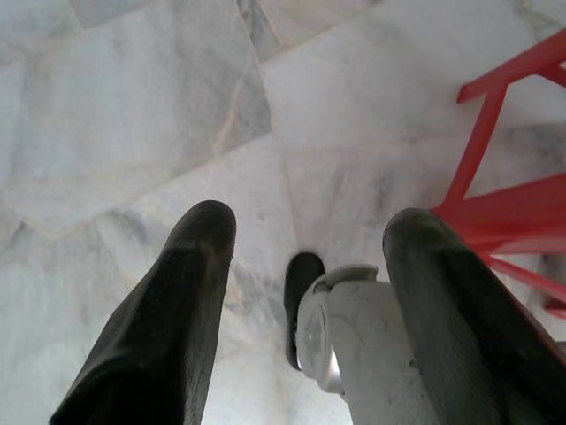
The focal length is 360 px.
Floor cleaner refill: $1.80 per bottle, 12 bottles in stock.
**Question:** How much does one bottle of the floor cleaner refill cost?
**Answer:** $1.80

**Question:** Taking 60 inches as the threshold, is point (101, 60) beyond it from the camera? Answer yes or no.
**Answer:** no

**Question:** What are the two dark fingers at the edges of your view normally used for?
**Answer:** They are normally used for gripping and holding objects.

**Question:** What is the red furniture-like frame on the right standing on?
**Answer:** on the marble-look floor

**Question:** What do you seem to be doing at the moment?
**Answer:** I seem to be holding my open gripper over a grey and black object near the floor.

